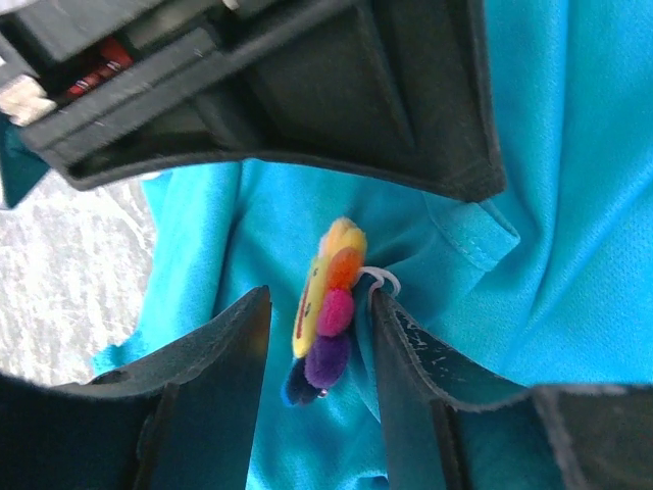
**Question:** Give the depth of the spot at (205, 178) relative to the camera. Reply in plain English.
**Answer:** Seen from the camera, the spot at (205, 178) lies at a depth of 20.5 centimeters.

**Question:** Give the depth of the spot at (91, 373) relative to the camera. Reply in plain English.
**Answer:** Seen from the camera, the spot at (91, 373) lies at a depth of 28.4 centimeters.

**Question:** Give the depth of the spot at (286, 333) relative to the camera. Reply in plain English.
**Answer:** Seen from the camera, the spot at (286, 333) lies at a depth of 20.7 centimeters.

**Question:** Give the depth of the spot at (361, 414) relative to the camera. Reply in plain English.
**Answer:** Seen from the camera, the spot at (361, 414) lies at a depth of 19.1 centimeters.

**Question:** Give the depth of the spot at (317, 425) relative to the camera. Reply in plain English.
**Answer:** Seen from the camera, the spot at (317, 425) lies at a depth of 19.9 centimeters.

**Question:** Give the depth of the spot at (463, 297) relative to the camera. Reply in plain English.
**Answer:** Seen from the camera, the spot at (463, 297) lies at a depth of 15.0 centimeters.

